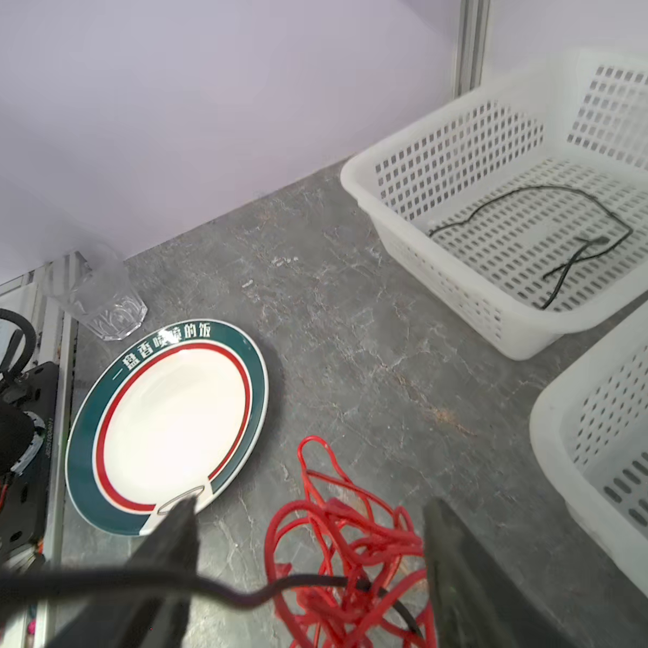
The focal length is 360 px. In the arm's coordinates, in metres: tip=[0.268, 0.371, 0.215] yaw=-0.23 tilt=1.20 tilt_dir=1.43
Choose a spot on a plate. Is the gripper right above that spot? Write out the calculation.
Plate: at (169, 419)
Going straight down, the gripper lands at: (353, 576)
Gap right in the image ≈ -0.183 m
Gap up in the image ≈ 0.140 m
Image right, in the arm's axes = (cos(yaw), sin(yaw)) = (cos(-0.23), sin(-0.23)) = (0.974, -0.228)
Image up, in the arm's axes = (-sin(yaw), cos(yaw)) = (0.228, 0.974)
Move = gap right × image right + gap up × image up = -0.183 × (0.974, -0.228) + 0.140 × (0.228, 0.974) = (-0.146, 0.178) m
Target = tip + move = (0.268, 0.371) + (-0.146, 0.178) = (0.122, 0.549) m
Length of the move = √((-0.146)² + 0.178²) = 0.230 m
Lined up (within 0.02 m)? 0.230 ≥ 0.02, so no
